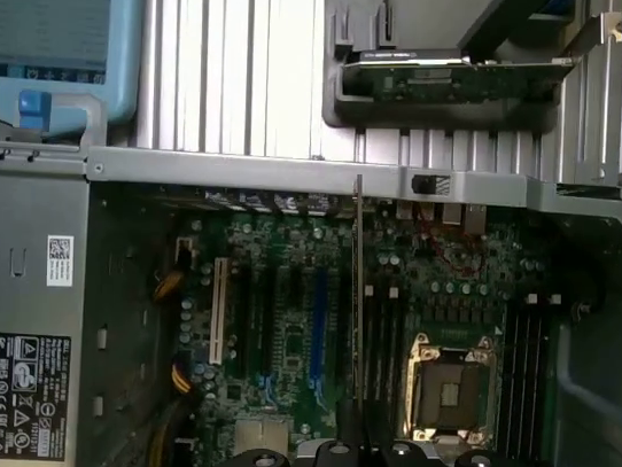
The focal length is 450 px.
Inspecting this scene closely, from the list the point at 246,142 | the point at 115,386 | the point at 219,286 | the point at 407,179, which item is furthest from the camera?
the point at 246,142

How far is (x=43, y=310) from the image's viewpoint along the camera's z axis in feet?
0.750

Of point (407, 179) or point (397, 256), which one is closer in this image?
point (407, 179)

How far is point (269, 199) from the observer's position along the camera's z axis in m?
0.276

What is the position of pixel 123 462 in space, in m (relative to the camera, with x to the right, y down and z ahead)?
(-0.124, 0.151, 0.295)

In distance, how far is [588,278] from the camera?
34.4cm

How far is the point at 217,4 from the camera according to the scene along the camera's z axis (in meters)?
0.396

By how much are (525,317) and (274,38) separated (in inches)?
12.69

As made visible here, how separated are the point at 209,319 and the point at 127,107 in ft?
0.602

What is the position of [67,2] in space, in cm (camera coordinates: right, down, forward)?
(-19.4, -18.3, 36.5)

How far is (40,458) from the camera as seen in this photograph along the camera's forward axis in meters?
0.228

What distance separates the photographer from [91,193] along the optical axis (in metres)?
0.231

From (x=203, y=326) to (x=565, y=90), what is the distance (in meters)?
0.380

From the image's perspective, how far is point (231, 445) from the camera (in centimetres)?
37.5

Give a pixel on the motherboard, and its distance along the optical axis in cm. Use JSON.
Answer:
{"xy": [303, 331], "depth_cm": 37.8}

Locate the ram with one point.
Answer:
(357, 308)

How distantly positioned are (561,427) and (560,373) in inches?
1.74

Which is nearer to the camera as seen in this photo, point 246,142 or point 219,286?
point 219,286

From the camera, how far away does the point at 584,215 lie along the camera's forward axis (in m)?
0.244
